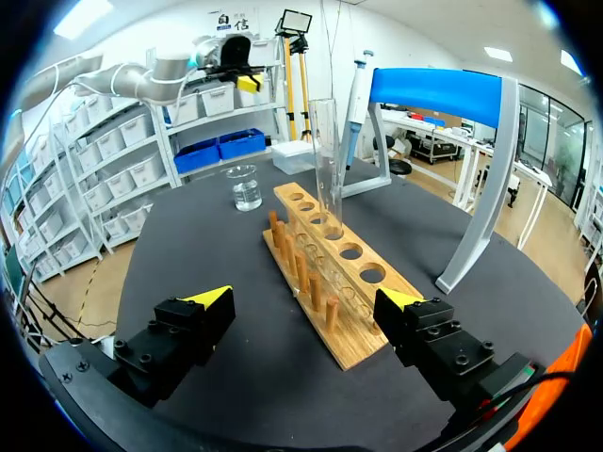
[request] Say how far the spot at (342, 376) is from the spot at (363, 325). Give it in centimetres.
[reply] approx. 5.8 centimetres
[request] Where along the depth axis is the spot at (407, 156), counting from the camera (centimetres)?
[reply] approx. 263.4 centimetres
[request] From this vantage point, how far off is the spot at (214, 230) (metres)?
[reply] approx. 0.364 metres
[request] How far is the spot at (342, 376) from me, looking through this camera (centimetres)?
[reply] approx. 14.5 centimetres
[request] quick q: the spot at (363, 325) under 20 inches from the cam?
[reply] yes
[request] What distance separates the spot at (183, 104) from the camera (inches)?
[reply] approx. 46.6 inches
